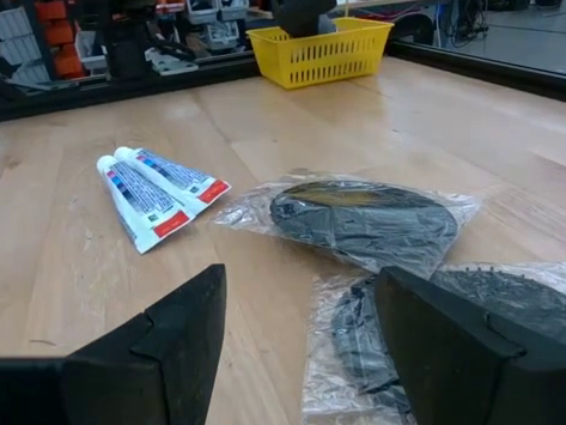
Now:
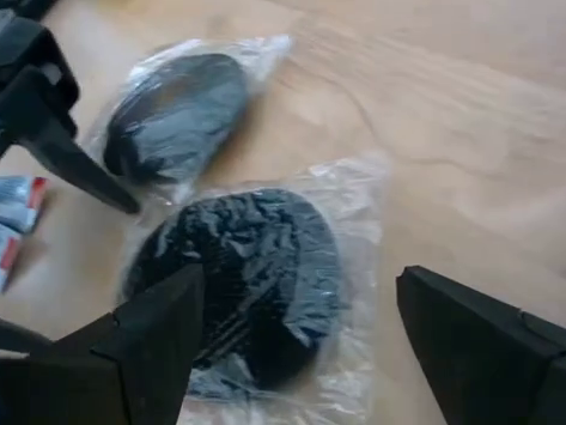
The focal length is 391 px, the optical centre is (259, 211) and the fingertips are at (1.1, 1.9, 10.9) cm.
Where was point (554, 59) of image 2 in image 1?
out of view
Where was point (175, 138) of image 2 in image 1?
[403, 226]
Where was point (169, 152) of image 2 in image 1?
[402, 234]
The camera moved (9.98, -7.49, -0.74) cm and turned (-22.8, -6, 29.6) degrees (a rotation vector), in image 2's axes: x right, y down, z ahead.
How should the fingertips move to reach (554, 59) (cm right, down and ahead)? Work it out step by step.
Match in image 1: out of view, so can't triangulate
Estimated depth ≈ 11.1 cm
Right of the camera ≈ 8.5 cm
Down from the camera ≈ -4.4 cm
Offset = (right, down, depth) − fingertips = (8.5, -4.4, 11.1) − (1.1, 1.9, 10.9) = (7.4, -6.3, 0.2) cm
If I closed now, would that point be between the fingertips? no
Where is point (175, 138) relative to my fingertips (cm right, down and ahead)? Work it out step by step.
Match in image 1: (403, 226)
Lens distortion: small
Without the rotation = (403, 226) rotated by (22.8, 6, -29.6) degrees = (412, -32)
Shift in x = 412 − 175 = 237 px
Pixels from centre = 412 − 259 = 153 px
Depth = (focal length × move right − pixels from centre × move ahead) / shift = (391 × 9.98 − 153 × (-0.74)) / 237 = (3902.18 − (-113.22)) / 237 = 4015.4 / 237 = 16.9 cm
Right of the camera = (x − centre x) × depth / focal length = (175 − 259) × 16.9 / 391 = -3.6 cm
Down from the camera = (y − centre y) × depth / focal length = (138 − 211) × 16.9 / 391 = -3.2 cm
Offset = (right, down, depth) − fingertips = (-3.6, -3.2, 16.9) − (1.1, 1.9, 10.9) = (-4.7, -5.1, 6.0) cm
If I closed now, would that point be between the fingertips? no
